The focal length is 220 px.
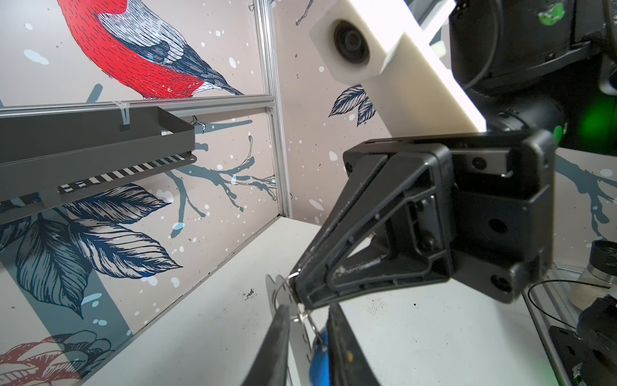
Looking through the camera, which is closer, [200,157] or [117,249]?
[117,249]

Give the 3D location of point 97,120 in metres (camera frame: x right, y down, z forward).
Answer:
(-0.343, -0.104, 0.354)

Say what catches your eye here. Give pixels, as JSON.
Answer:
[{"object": "blue tag", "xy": [319, 363]}]

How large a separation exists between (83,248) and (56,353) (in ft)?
0.559

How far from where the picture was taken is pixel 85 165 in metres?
0.266

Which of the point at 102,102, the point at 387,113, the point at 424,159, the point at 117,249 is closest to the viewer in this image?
the point at 424,159

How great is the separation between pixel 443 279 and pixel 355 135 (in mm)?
595

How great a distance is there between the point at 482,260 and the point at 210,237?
25.94 inches

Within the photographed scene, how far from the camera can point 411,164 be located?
99 millimetres

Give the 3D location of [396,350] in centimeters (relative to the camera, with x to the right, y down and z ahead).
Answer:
(16.2, 27.5, 39.4)

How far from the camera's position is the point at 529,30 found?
11.4cm

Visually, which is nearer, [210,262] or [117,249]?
[117,249]

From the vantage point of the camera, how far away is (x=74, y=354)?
1.308 feet

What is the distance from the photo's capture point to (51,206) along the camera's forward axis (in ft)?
0.830

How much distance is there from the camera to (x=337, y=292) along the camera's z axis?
0.102m

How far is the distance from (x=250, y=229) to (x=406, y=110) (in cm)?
73.2

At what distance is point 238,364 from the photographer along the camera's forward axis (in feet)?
1.282

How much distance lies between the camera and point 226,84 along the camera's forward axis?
0.624m
